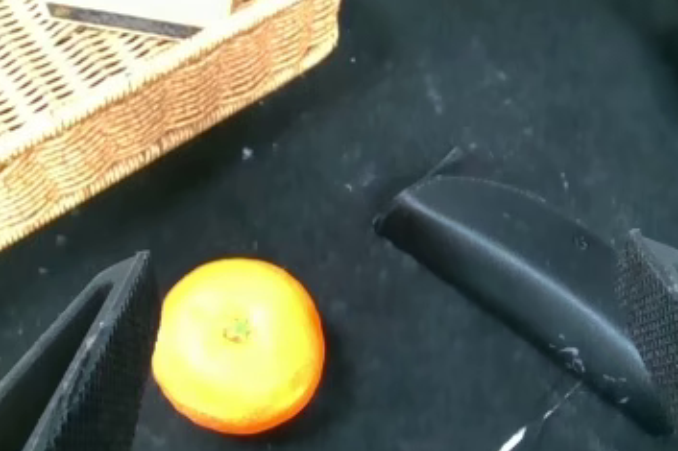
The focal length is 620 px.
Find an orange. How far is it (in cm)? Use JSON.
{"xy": [241, 336], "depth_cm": 24.6}
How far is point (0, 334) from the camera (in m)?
0.283
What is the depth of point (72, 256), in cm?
29.9
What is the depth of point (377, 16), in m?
0.371
